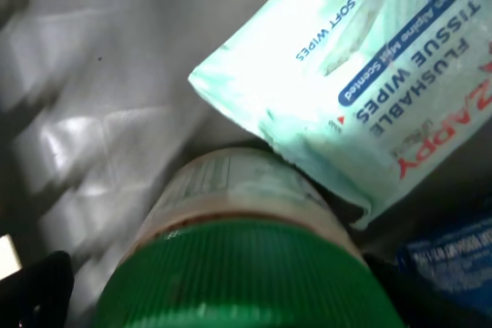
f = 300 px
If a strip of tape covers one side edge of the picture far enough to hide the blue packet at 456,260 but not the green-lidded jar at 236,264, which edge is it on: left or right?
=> right
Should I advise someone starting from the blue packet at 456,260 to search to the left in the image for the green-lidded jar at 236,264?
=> yes
